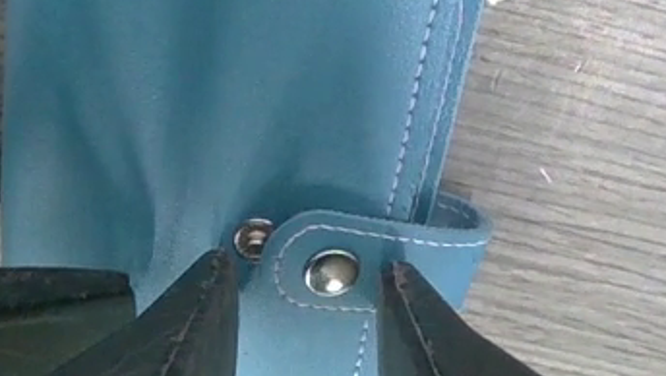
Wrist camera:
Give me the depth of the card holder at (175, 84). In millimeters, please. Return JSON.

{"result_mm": 135}

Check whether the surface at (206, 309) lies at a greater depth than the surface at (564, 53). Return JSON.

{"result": false}

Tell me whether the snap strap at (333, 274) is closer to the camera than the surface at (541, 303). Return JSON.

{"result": true}

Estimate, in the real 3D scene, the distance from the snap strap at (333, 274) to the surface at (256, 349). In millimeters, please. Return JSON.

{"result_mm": 22}

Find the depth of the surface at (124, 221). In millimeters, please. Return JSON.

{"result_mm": 146}

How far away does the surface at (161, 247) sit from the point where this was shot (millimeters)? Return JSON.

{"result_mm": 147}

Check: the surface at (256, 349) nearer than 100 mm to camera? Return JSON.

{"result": false}

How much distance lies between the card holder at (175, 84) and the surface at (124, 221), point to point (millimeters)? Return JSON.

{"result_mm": 27}

